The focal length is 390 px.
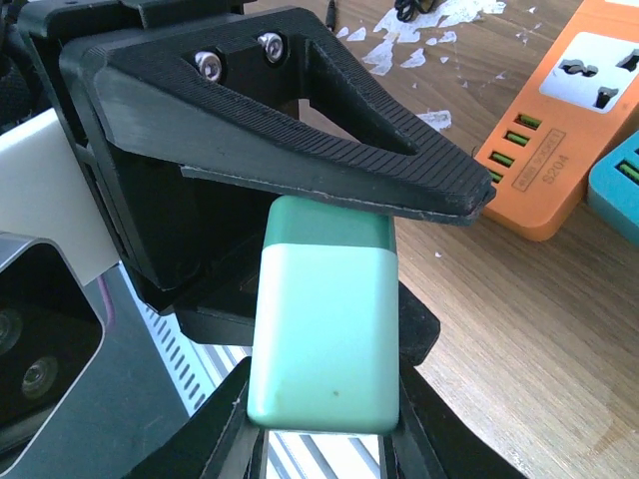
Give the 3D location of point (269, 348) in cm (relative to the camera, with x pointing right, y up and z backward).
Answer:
(-0.9, -1.8, -6.7)

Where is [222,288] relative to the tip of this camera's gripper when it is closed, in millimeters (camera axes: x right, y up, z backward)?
(-35, 16, -40)

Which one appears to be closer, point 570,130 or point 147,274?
point 147,274

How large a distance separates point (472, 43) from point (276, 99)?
0.207 meters

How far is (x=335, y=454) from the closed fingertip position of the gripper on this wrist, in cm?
18.2

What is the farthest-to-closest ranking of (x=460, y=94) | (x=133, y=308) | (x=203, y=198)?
(x=133, y=308) → (x=460, y=94) → (x=203, y=198)

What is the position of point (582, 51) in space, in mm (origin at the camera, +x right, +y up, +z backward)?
(126, 92, -186)

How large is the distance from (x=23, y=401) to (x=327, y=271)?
3.10 inches

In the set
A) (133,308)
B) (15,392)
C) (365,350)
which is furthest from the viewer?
(133,308)

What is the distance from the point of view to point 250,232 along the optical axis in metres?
0.147

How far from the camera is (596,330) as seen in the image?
0.187 meters

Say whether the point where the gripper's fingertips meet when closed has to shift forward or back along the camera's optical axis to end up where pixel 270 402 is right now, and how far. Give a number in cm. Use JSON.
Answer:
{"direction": "back", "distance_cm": 3.2}

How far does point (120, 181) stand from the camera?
0.310 feet

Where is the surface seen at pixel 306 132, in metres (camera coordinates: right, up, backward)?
(-0.003, 0.021, -0.077)

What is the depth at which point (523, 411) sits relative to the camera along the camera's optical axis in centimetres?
19.7

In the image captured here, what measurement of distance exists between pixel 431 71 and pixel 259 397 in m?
0.262

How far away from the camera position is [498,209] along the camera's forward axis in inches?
7.65

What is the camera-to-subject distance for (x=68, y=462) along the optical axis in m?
0.412

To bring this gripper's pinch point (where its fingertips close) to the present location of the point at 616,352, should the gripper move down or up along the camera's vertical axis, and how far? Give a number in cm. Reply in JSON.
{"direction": "down", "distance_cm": 1.9}

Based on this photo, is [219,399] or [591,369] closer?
[219,399]

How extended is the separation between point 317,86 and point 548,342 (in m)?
0.175

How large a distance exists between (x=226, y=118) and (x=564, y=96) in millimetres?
183

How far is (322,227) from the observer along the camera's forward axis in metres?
0.075

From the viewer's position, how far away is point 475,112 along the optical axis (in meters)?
0.243

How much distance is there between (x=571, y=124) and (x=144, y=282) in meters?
0.200

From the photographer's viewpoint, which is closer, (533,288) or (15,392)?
(15,392)

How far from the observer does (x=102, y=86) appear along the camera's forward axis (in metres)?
0.075
